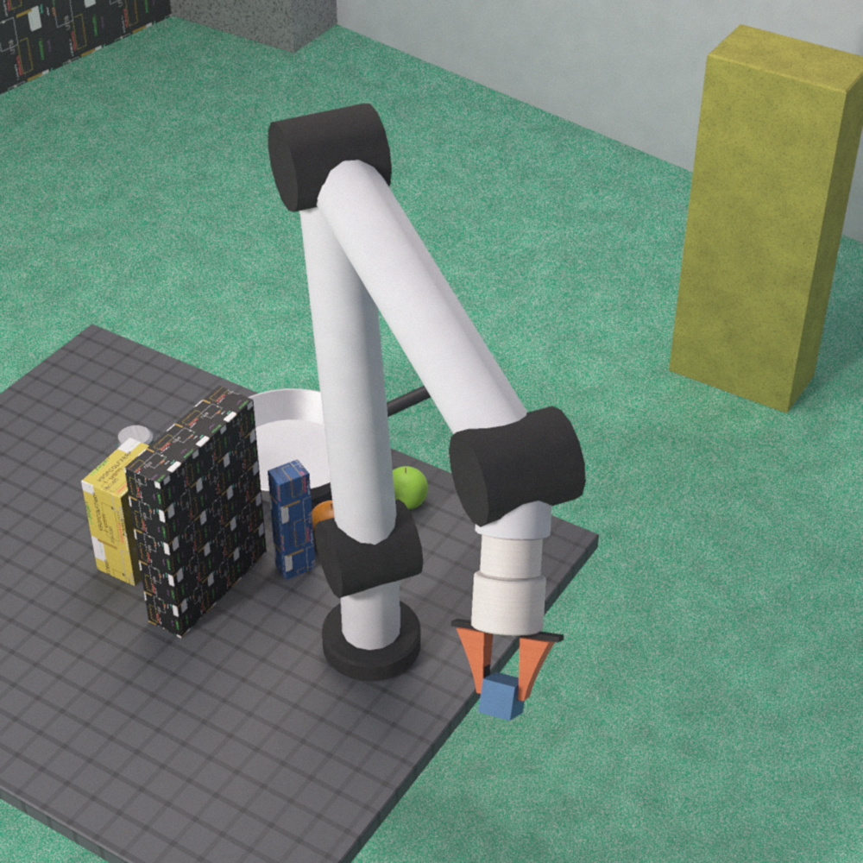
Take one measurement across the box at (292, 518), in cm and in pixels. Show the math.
Real size ≈ 5.4 cm
Edge pixels: (272, 521), (312, 517)
Apparent size = √((312 − 272)² + (521 − 517)²) = 40 px
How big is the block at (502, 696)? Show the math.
Real size ≈ 4.5 cm
Edge pixels: (499, 717), (506, 674)
Apparent size = √((506 − 499)² + (717 − 674)²) = 44 px
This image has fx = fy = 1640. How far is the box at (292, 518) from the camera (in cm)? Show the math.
Depth = focal length × real size ÷ apparent size = 1640 × 5.4 ÷ 40 = 221.4 cm
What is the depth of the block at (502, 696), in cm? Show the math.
Depth = focal length × real size ÷ apparent size = 1640 × 4.5 ÷ 44 = 167.7 cm
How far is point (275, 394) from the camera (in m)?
2.56
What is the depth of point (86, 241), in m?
4.25
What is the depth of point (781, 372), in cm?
365.7
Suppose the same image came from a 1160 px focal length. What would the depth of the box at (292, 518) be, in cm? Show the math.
Depth = focal length × real size ÷ apparent size = 1160 × 5.4 ÷ 40 = 156.6 cm
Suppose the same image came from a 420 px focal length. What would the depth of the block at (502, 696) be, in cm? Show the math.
Depth = focal length × real size ÷ apparent size = 420 × 4.5 ÷ 44 = 43.0 cm
